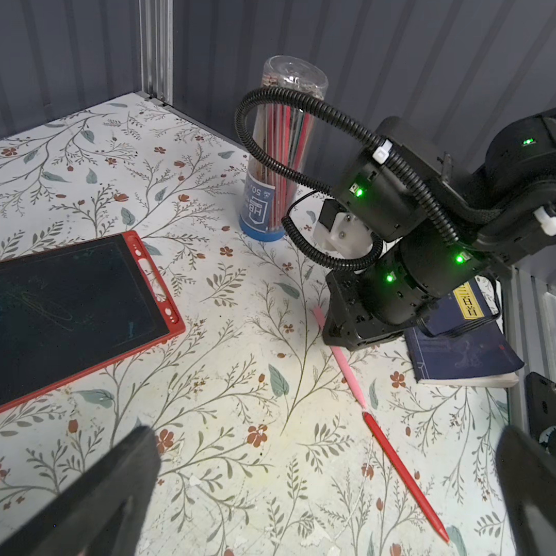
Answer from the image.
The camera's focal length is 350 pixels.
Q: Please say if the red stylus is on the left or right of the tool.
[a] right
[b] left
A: a
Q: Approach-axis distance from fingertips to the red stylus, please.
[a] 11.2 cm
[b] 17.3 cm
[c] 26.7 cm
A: b
